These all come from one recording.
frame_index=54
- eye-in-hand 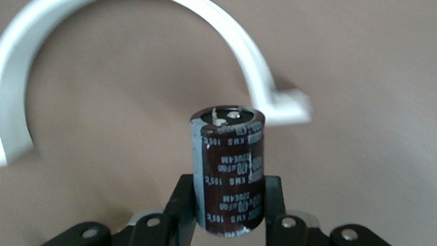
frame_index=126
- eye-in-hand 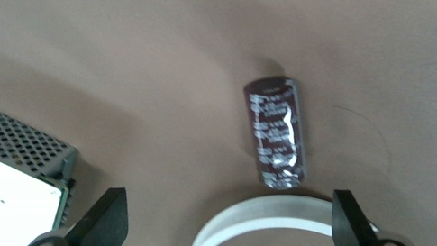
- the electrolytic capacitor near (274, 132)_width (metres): 0.027
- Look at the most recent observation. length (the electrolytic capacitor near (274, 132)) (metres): 0.066
